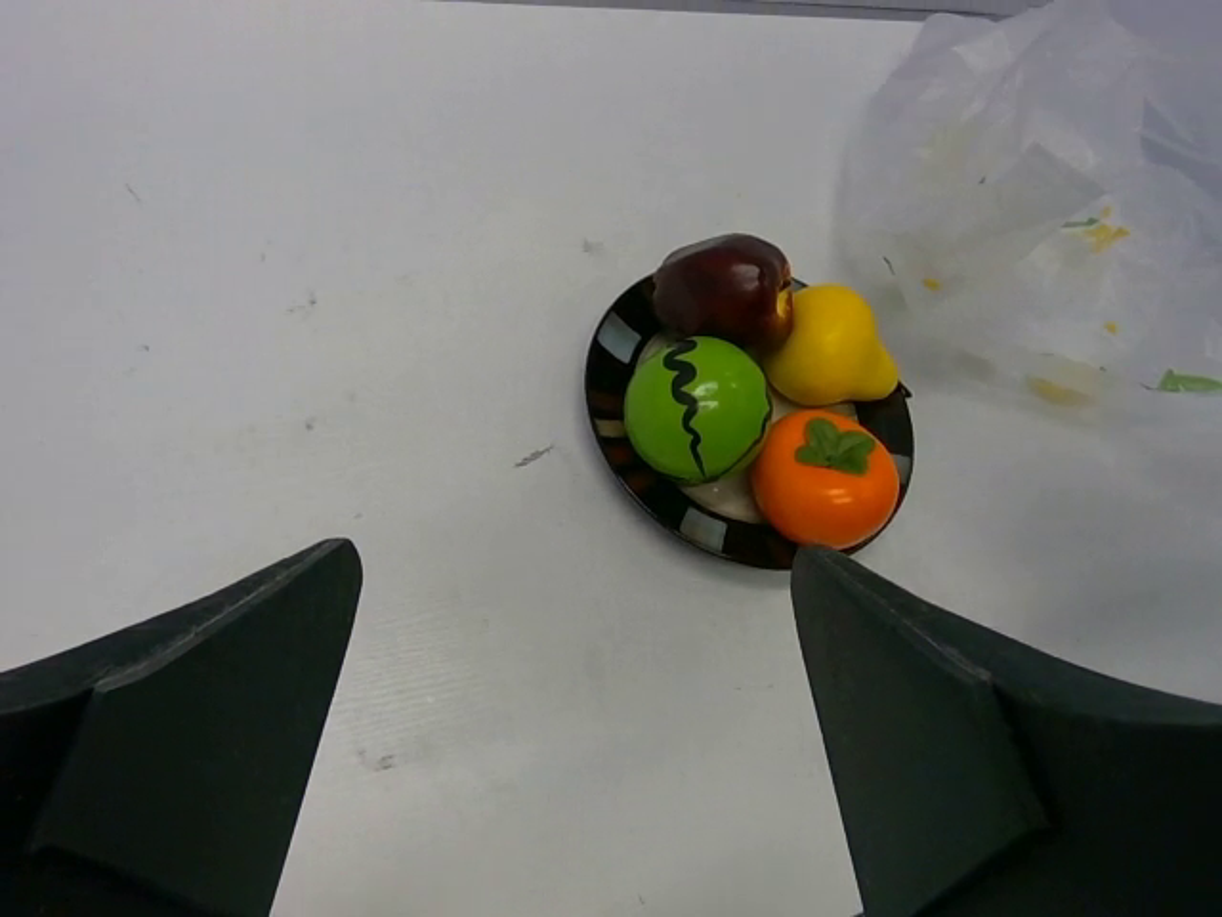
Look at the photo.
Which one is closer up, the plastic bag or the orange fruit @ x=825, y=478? the orange fruit
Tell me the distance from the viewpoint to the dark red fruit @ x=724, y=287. approximately 0.424 m
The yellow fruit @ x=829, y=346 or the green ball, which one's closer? the green ball
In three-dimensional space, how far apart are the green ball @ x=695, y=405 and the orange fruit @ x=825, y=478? approximately 0.082 m
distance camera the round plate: approximately 0.424 m
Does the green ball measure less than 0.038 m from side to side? no
